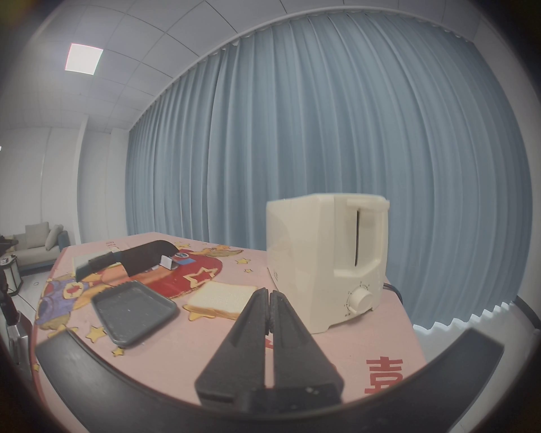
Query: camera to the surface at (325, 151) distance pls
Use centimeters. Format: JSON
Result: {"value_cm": 83.5}
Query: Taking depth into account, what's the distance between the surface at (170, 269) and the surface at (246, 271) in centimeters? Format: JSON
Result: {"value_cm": 19.5}
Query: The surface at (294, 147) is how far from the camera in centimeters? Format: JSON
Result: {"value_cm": 89.4}
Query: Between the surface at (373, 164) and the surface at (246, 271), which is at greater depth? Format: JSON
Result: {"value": "surface at (373, 164)"}
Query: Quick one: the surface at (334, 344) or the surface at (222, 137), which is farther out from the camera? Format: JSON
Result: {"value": "surface at (222, 137)"}
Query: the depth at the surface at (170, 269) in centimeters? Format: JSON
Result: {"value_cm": 31.0}
